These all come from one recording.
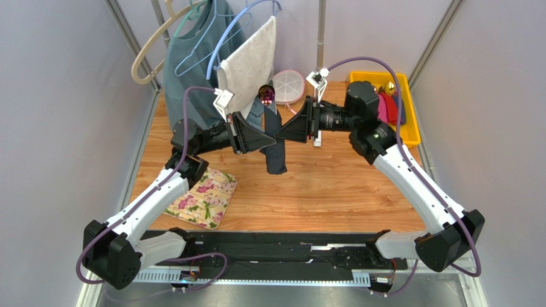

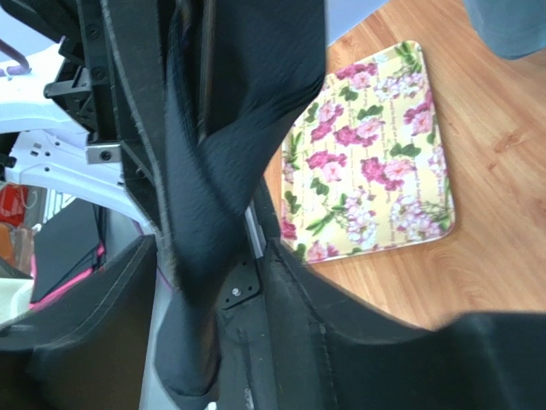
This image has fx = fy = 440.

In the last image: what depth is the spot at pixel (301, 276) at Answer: 105 millimeters.
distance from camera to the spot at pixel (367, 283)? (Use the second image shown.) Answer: 530 millimeters.
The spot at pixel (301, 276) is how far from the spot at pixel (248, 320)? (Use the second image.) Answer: 508 millimeters.
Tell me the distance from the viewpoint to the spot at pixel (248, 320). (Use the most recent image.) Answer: 593 millimeters.
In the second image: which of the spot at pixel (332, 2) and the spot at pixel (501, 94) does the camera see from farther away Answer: The spot at pixel (332, 2).
